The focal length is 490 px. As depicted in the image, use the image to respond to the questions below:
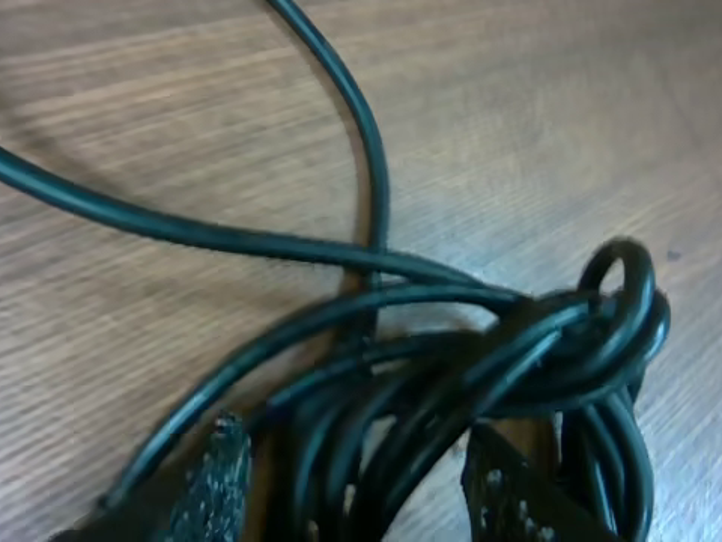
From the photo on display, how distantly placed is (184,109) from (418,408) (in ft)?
0.324

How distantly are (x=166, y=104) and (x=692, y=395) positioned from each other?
0.205 m

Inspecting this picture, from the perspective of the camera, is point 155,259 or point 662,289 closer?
point 155,259

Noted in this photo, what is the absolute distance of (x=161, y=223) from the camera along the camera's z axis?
0.380 ft

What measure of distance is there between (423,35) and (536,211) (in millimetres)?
76

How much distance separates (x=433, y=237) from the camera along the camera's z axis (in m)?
0.153

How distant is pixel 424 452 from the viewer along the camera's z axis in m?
0.101

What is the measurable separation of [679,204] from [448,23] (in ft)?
0.414

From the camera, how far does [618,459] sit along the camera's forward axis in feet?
0.421

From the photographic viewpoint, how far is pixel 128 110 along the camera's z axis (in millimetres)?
126

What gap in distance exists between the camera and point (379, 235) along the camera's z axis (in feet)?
0.468

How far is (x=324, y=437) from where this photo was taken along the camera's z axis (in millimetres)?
109

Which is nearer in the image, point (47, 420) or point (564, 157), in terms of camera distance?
point (47, 420)

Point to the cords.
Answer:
[543,362]

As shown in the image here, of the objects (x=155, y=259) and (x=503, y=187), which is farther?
(x=503, y=187)

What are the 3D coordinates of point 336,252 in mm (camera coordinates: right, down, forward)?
(-7, -5, 132)

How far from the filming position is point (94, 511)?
0.327ft

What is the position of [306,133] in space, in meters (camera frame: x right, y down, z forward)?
(-0.016, -0.041, 0.145)
